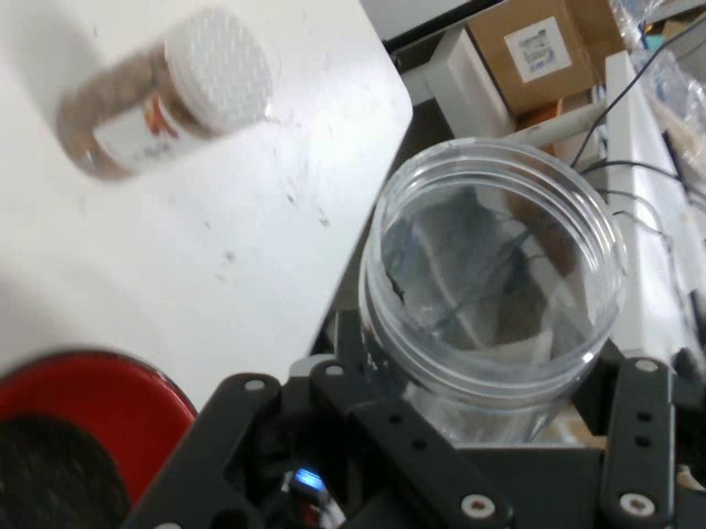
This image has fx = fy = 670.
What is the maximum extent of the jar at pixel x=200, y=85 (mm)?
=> My estimate is 132 millimetres.
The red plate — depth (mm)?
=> Maybe 349 millimetres.
